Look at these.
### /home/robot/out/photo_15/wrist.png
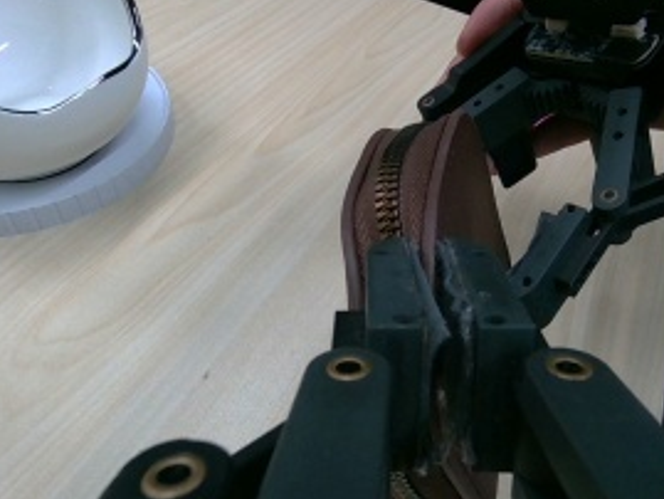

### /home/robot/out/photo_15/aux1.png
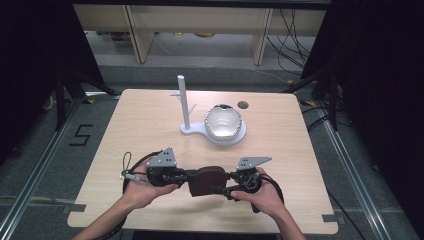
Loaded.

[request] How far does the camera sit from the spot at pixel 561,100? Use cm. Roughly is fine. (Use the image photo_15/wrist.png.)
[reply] 20 centimetres or so.
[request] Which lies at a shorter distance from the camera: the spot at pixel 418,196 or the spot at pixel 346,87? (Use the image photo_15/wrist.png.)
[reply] The spot at pixel 418,196 sits closer.
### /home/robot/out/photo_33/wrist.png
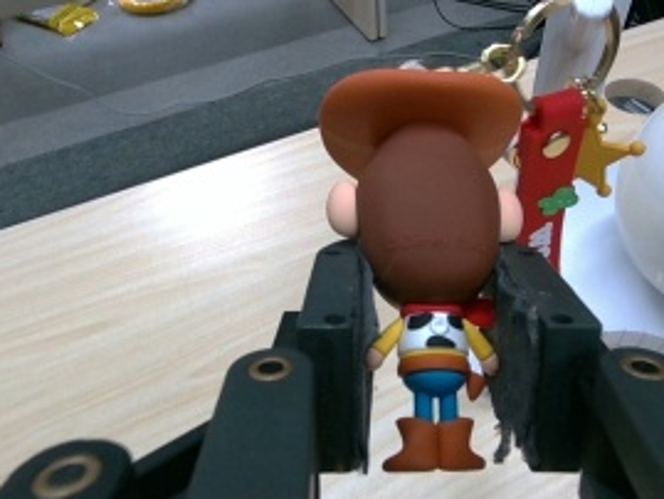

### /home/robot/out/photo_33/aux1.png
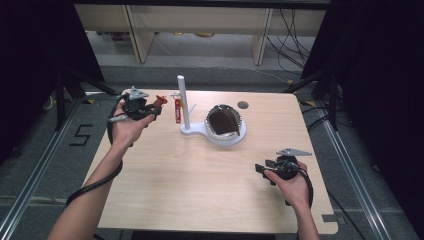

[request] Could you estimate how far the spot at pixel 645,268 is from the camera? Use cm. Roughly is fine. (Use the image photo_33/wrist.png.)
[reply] That's 26 centimetres.
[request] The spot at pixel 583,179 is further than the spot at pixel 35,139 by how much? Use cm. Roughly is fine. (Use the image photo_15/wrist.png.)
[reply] About 10 centimetres further away.
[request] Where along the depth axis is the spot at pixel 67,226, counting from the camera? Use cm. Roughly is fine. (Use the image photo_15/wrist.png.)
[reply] 29 centimetres.
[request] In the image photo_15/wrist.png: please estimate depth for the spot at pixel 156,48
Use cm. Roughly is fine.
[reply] Roughly 40 centimetres.
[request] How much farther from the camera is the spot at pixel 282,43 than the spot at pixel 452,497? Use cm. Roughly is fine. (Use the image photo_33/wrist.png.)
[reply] The spot at pixel 282,43 is 164 centimetres farther back.
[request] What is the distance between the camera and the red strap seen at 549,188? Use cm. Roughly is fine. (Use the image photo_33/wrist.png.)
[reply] Roughly 17 centimetres.
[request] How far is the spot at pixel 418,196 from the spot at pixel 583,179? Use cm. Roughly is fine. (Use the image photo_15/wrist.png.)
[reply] 26 centimetres or so.
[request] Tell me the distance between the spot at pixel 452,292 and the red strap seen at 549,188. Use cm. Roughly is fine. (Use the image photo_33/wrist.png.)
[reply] Best guess: 10 centimetres.
